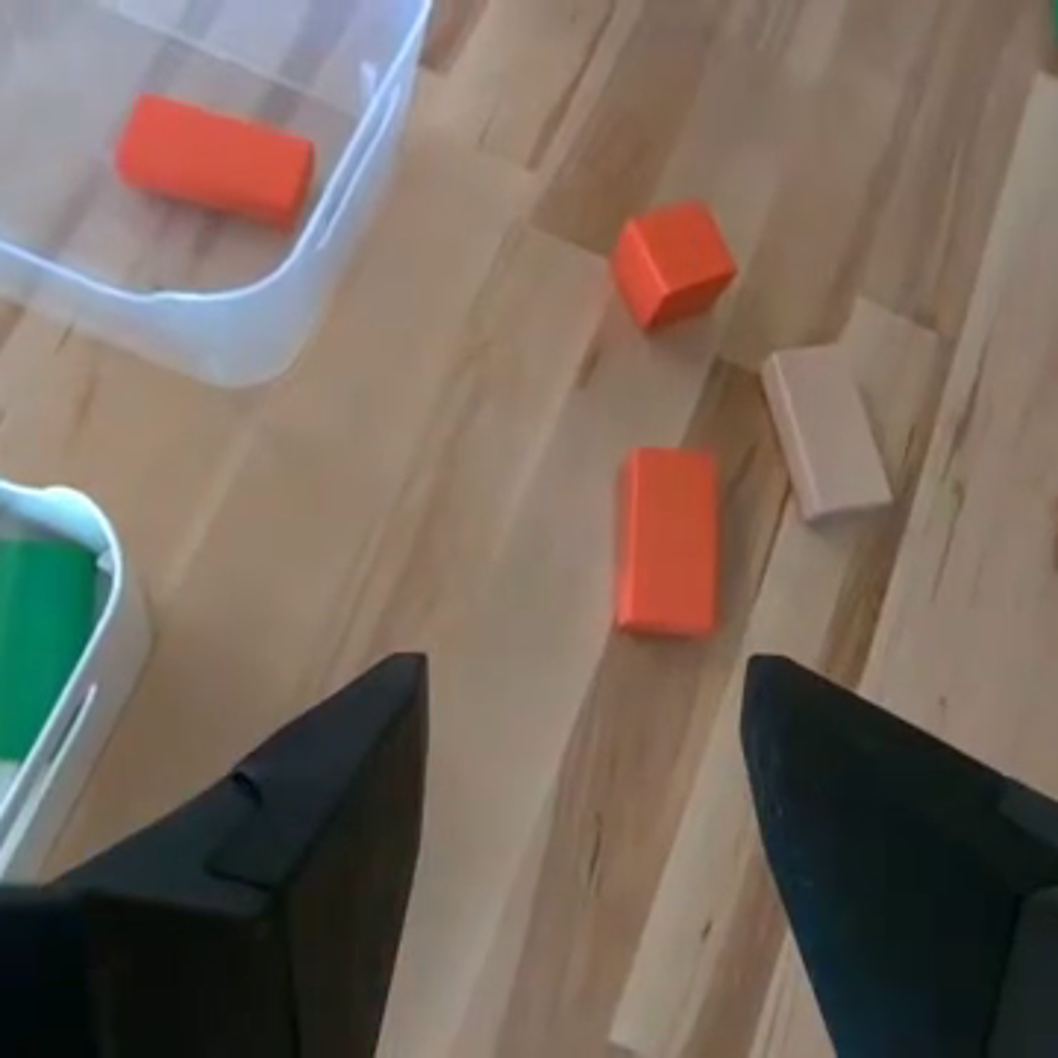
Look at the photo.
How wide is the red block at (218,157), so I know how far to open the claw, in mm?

32 millimetres

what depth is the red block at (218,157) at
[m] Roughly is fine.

0.31 metres

